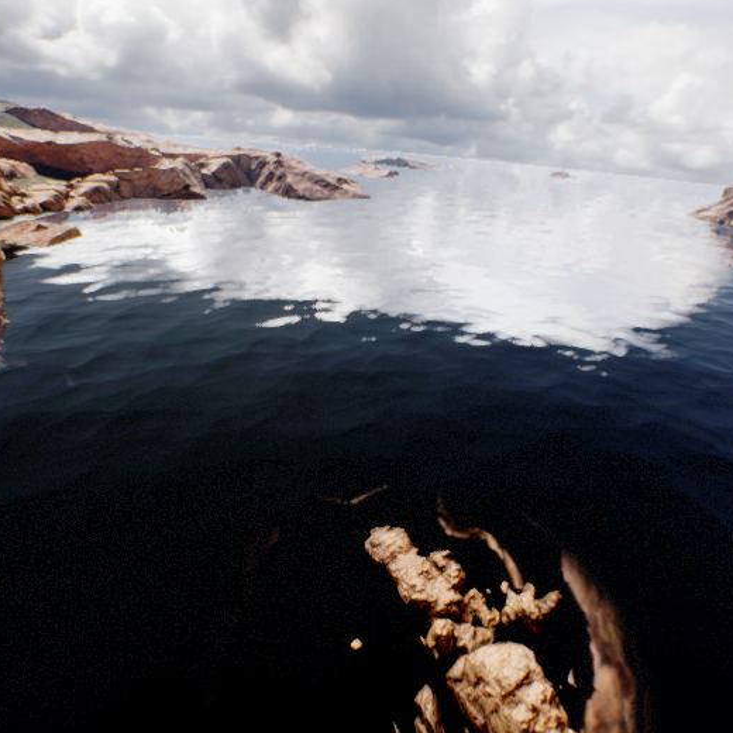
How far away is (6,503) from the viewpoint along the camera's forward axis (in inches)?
968

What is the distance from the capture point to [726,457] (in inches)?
1312

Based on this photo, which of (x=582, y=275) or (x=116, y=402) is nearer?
(x=116, y=402)

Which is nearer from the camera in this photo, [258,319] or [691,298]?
[258,319]

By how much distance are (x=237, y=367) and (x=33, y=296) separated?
96.8 feet

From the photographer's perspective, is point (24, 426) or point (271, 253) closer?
point (24, 426)

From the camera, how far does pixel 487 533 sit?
25.2m

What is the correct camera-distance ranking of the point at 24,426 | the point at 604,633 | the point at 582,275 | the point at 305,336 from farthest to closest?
the point at 582,275, the point at 305,336, the point at 24,426, the point at 604,633

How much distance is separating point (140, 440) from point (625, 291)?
234 feet

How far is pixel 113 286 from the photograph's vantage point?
2205 inches

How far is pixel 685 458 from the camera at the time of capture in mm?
32824

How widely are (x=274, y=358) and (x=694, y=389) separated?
131ft

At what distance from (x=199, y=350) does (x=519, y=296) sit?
44.4 meters

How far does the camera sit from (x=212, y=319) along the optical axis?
1941 inches

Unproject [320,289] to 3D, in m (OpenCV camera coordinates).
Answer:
(-6.16, -10.34, 60.91)

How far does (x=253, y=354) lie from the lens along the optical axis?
4256 centimetres

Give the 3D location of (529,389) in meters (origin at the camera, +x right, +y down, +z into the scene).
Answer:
(14.60, 2.08, 40.36)

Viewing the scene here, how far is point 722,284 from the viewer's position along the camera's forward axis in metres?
79.8

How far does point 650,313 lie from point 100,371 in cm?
6656

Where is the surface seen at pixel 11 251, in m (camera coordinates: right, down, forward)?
(-51.47, -16.68, 65.93)

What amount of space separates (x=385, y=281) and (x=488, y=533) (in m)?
47.0

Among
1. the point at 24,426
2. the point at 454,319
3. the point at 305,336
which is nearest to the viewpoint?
the point at 24,426

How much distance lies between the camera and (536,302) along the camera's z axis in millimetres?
62852
